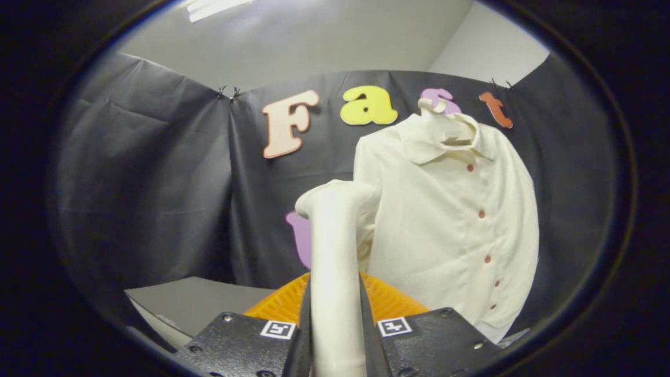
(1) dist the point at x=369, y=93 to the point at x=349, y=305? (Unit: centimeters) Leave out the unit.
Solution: 87.4
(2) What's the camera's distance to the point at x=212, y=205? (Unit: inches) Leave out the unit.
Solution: 22.7
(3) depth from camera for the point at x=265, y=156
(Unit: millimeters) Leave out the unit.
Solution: 714
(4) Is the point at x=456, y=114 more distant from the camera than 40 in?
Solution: no
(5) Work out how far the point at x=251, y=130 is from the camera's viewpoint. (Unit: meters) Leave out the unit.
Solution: 0.750
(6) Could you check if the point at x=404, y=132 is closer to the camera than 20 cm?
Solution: no
